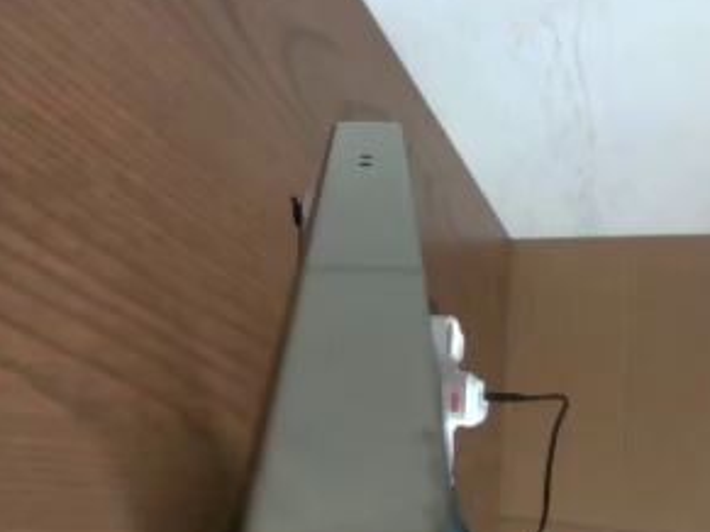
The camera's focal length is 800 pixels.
depth of the surface at <645, 457>
Answer in mm. Answer: 1090
I wonder if the surface at <496, 106> is further away from the camera than the surface at <154, 145>. Return a boolean. Answer: true
Which one is less deep in the scene, the surface at <86, 194> or the surface at <657, 91>? Answer: surface at <86, 194>
What distance is the surface at <616, 479> from the camera at in mm? Answer: 1097
Please give distance of the surface at <86, 194> from the surface at <657, 91>. Answer in mm. Answer: 594
Depth estimate for the surface at <577, 462>, please. Answer in mm. Answer: 1122
